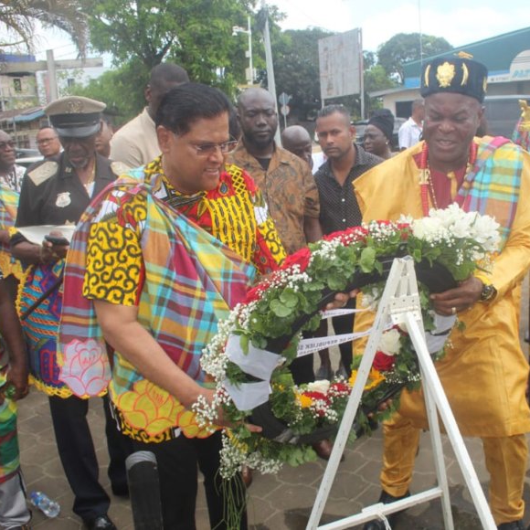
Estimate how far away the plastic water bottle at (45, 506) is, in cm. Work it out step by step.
Edges: (29, 494), (59, 515)
True span ≈ 22.7 cm
Apparent span = sqrt((59 - 29)^2 + (515 - 494)^2) = 37 px
Focal length ≈ 600 px
Depth = focal length * true span / apparent span = 600 * 22.7 / 37 = 368.1 cm
